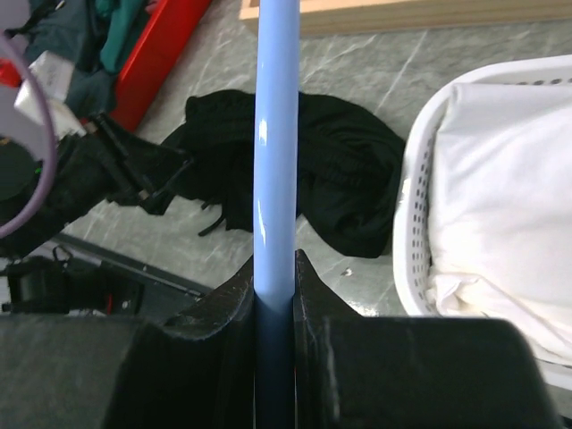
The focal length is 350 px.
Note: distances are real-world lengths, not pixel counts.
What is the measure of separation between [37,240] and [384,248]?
0.334m

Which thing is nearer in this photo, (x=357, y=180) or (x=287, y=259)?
(x=287, y=259)

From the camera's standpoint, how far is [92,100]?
20.05 inches

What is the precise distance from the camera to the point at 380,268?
393mm

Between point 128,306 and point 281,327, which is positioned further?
point 128,306

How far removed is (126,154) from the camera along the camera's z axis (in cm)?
35.1

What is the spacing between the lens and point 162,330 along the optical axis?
0.040 metres

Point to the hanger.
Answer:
(273, 134)

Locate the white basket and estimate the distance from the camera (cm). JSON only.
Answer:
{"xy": [413, 223], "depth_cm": 30.9}

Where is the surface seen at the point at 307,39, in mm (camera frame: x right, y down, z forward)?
(19, -234, 472)

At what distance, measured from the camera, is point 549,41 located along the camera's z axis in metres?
0.344

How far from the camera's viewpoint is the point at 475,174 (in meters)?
0.305

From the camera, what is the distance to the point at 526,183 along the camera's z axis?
0.941 ft

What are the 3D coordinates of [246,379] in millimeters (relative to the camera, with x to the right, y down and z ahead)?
(-12, 41, 86)

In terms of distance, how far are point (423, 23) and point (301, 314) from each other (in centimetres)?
41.7

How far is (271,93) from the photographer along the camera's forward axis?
9.3 cm

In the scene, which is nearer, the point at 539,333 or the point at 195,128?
the point at 539,333

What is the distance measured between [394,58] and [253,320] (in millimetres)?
403

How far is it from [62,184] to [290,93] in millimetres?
306
